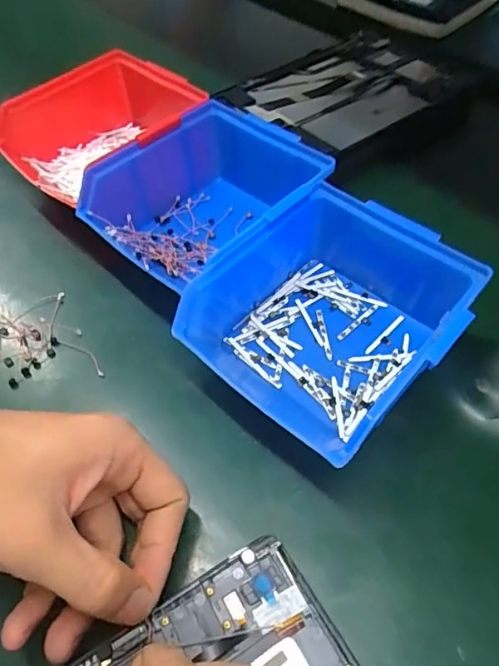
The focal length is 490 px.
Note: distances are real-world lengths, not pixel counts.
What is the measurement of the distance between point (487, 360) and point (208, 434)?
173 mm

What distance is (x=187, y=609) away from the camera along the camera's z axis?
0.684ft

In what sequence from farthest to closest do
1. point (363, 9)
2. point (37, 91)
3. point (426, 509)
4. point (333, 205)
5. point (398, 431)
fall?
point (363, 9), point (37, 91), point (333, 205), point (398, 431), point (426, 509)

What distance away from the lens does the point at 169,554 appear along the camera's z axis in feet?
0.711

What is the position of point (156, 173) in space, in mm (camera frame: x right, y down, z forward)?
(-68, -117, 361)

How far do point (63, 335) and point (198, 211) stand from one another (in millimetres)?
144

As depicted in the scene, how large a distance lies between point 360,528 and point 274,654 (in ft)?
0.243

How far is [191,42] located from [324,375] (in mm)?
669

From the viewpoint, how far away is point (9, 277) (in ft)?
1.168

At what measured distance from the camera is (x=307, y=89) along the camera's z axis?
484mm

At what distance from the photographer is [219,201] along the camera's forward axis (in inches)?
15.52

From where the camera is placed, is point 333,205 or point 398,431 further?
point 333,205

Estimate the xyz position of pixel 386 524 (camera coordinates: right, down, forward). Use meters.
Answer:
(0.069, 0.097, 0.249)

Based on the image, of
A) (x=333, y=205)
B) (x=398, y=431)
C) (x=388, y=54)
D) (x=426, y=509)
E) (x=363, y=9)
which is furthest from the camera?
(x=363, y=9)

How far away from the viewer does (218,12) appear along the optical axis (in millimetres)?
722

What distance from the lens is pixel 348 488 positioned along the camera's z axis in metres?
0.260

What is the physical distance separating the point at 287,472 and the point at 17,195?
1.056 ft

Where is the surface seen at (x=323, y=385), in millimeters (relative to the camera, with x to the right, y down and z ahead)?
(44, 31, 297)

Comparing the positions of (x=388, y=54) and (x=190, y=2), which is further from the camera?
(x=190, y=2)

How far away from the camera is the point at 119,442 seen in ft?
0.702

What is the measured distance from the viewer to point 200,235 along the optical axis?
0.376 metres

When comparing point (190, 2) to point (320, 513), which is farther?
point (190, 2)

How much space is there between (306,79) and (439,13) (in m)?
0.236
